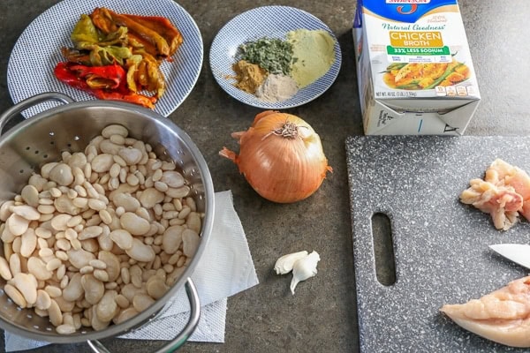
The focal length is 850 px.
Operator: nearer the camera? the yellow onion or the ground spice at <311, 55>
Robot: The yellow onion.
Operator: How far from the camera would you say the raw chicken piece at <494, 202> is?
Robot: ~889 mm.
Operator: Judging from the image, how far is the blue plate at <268, 29> from the ground spice at <311, 55>?
Robot: ~67 mm.
Operator: Depth reading at the spot at <219, 183>?
Robot: ~937 mm.
Operator: how far away is the blue plate at <268, 29> from the camera in this shot
Robot: ~1028 mm.
